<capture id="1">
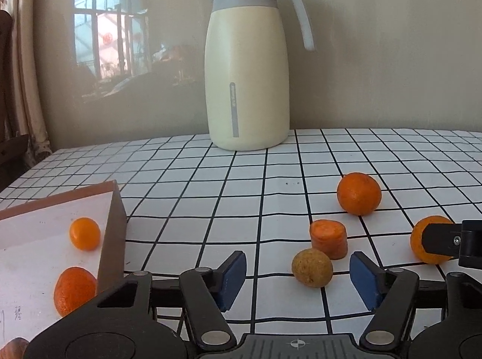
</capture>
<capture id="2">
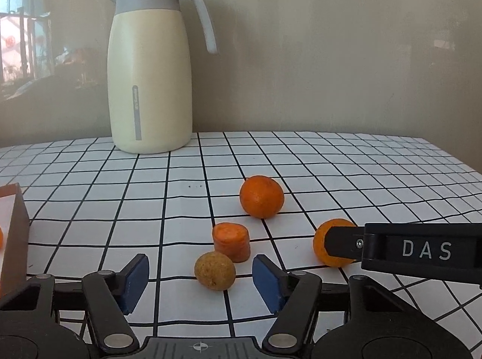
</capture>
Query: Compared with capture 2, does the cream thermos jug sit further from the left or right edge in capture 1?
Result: left
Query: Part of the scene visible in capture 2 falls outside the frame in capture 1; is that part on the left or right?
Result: right
